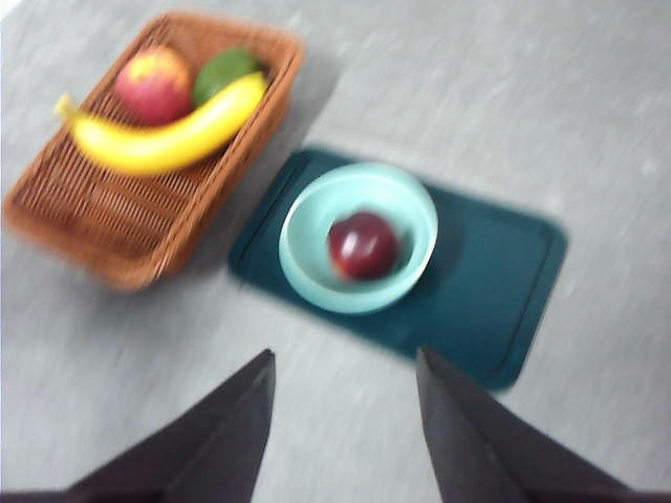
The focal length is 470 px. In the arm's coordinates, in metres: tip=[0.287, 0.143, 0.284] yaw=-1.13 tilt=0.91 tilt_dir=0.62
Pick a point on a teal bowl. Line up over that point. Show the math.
Teal bowl: pixel (305, 243)
Spot straight below the gripper: (422, 464)
Error right in the image ≈ -0.079 m
Error up in the image ≈ 0.162 m
Image right, in the arm's axes = (cos(yaw), sin(yaw)) = (cos(-1.13), sin(-1.13)) = (0.427, -0.904)
Image up, in the arm's axes = (-sin(yaw), cos(yaw)) = (0.904, 0.427)
Move = error right × image right + error up × image up = -0.079 × (0.427, -0.904) + 0.162 × (0.904, 0.427) = (0.113, 0.141) m
Goal = tip + move = (0.287, 0.143) + (0.113, 0.141) = (0.400, 0.284) m
Distance to move = √(0.113² + 0.141²) = 0.181 m
Lined up before moving (within 0.02 m)? 0.181 ≥ 0.02, so no
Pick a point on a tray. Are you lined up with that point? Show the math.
Tray: pixel (493, 303)
Spot straight below the gripper: (422, 464)
Error right in the image ≈ 0.066 m
Error up in the image ≈ 0.116 m
Image right, in the arm's axes = (cos(yaw), sin(yaw)) = (cos(-1.13), sin(-1.13)) = (0.427, -0.904)
Image up, in the arm's axes = (-sin(yaw), cos(yaw)) = (0.904, 0.427)
Move = error right × image right + error up × image up = 0.066 × (0.427, -0.904) + 0.116 × (0.904, 0.427) = (0.133, -0.010) m
Goal = tip + move = (0.287, 0.143) + (0.133, -0.010) = (0.420, 0.133) m
Distance to move = √(0.133² + (-0.010)²) = 0.133 m
Lined up (within 0.02 m)? 0.133 ≥ 0.02, so no
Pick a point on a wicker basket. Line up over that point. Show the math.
Wicker basket: pixel (93, 215)
Spot straight below the gripper: (422, 464)
Error right in the image ≈ -0.305 m
Error up in the image ≈ 0.229 m
Image right, in the arm's axes = (cos(yaw), sin(yaw)) = (cos(-1.13), sin(-1.13)) = (0.427, -0.904)
Image up, in the arm's axes = (-sin(yaw), cos(yaw)) = (0.904, 0.427)
Move = error right × image right + error up × image up = -0.305 × (0.427, -0.904) + 0.229 × (0.904, 0.427) = (0.077, 0.374) m
Goal = tip + move = (0.287, 0.143) + (0.077, 0.374) = (0.364, 0.517) m
Distance to move = √(0.077² + 0.374²) = 0.382 m
Lined up before moving (within 0.02 m)? 0.382 ≥ 0.02, so no
